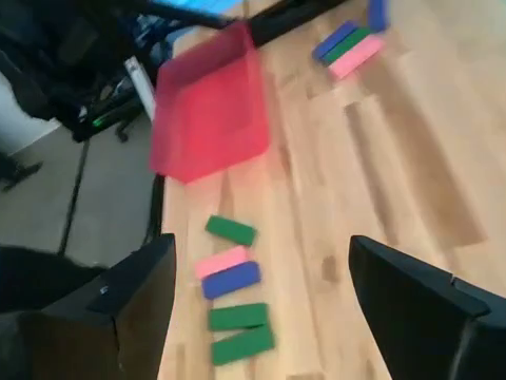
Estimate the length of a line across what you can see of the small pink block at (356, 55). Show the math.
True span ~ 8.3 cm
Endpoints: (332, 74), (379, 38)
Span in the image = sqrt((379 - 332)**2 + (74 - 38)**2) = 59 px
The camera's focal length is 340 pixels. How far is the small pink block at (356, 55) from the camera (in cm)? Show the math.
Depth = focal length * true span / span in the image = 340 * 8.3 / 59 = 47.8 cm
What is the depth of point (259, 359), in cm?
37.7
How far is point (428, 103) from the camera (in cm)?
41.7
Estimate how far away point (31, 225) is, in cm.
245.2
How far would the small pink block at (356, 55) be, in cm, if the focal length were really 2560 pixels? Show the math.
Depth = focal length * true span / span in the image = 2560 * 8.3 / 59 = 360.1 cm
